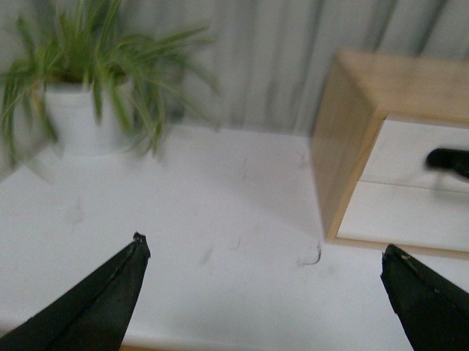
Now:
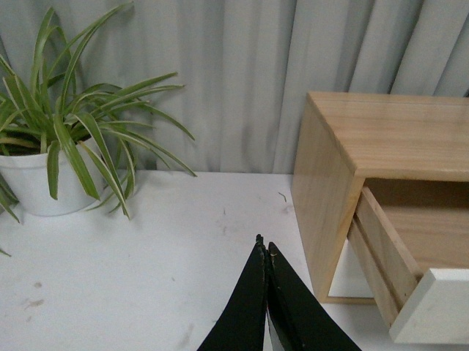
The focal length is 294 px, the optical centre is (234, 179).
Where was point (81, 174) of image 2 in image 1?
[118, 113]
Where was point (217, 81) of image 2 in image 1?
[247, 37]
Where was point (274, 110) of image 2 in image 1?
[300, 69]
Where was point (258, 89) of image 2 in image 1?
[286, 47]
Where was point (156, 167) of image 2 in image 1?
[181, 121]
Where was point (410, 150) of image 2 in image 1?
[428, 101]
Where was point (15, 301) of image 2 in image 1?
[59, 218]
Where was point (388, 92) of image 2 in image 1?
[416, 57]
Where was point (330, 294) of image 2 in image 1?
[338, 235]
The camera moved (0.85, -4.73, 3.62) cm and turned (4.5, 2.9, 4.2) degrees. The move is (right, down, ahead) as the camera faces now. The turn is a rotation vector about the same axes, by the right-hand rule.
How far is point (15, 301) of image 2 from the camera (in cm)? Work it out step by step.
Match in image 1: (59, 218)
Lens distortion: small
With the camera's turn undone = (59, 218) rotated by (-4.5, -2.9, -4.2) degrees = (40, 257)
Disparity in y = 257 − 301 = -44 px
Pixels from centre = 257 − 179 = 78 px
Depth = (focal length × move down − pixels from centre × move ahead) / disparity = (294 × (-4.73) − 78 × 3.62) / (-44) = (-1390.62 − 282.36) / (-44) = -1672.98 / (-44) = 38.0 cm
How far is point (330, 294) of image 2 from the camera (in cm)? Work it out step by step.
Match in image 1: (338, 235)
Lens distortion: small
With the camera's turn undone = (338, 235) rotated by (-4.5, -2.9, -4.2) degrees = (328, 251)
Disparity in y = 251 − 294 = -43 px
Pixels from centre = 251 − 179 = 72 px
Depth = (focal length × move down − pixels from centre × move ahead) / disparity = (294 × (-4.73) − 72 × 3.62) / (-43) = (-1390.62 − 260.64) / (-43) = -1651.26 / (-43) = 38.4 cm
